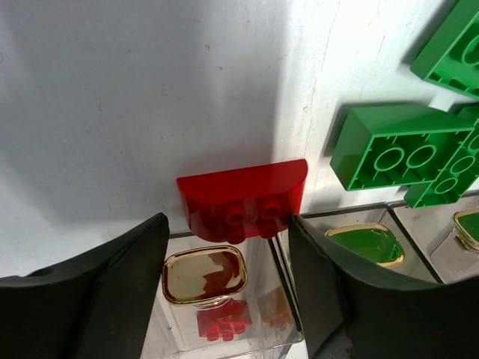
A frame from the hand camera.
Against the green brick at x=401, y=145, is the red lego at x=232, y=206 positioned right or left in this shot?
A: right
B: left
B
If you start at the green brick at x=401, y=145 and move toward the red lego at x=232, y=206 in the picture, do you go down or up?
A: up
B: down
B
Is the gripper's fingertip position short of the green brick at x=401, y=145 after moving 2 cm forward?
A: No
B: Yes
A
